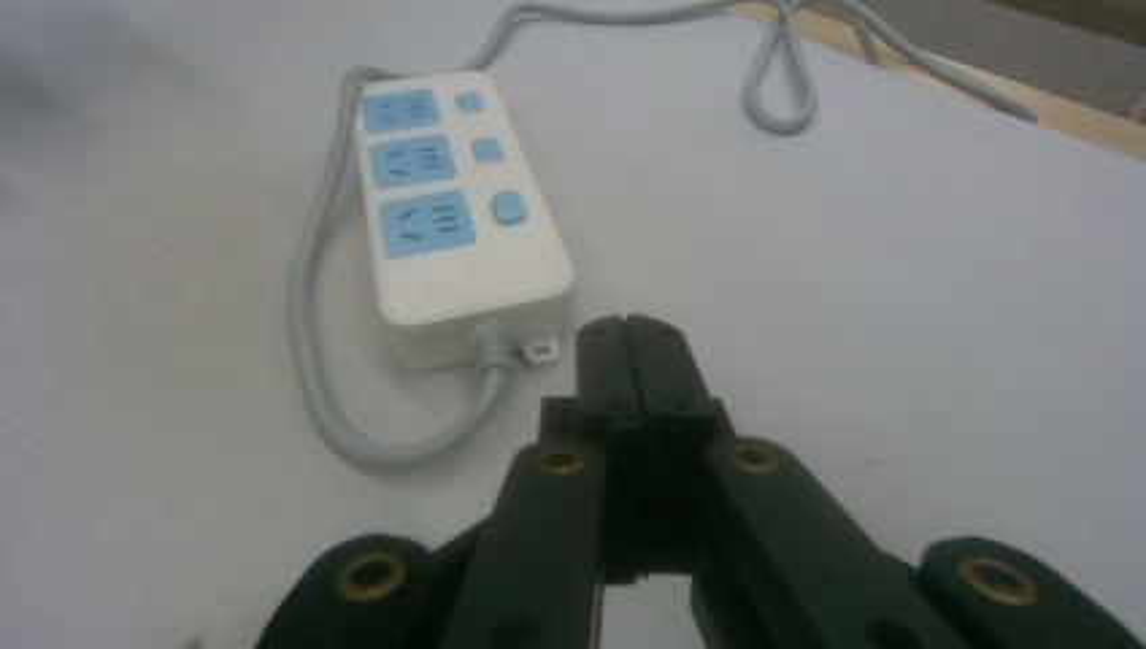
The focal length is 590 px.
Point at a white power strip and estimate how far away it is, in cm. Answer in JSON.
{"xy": [471, 258], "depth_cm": 21.4}
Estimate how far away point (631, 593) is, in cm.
17.3
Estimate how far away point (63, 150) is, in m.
0.296
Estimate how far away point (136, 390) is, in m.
0.208
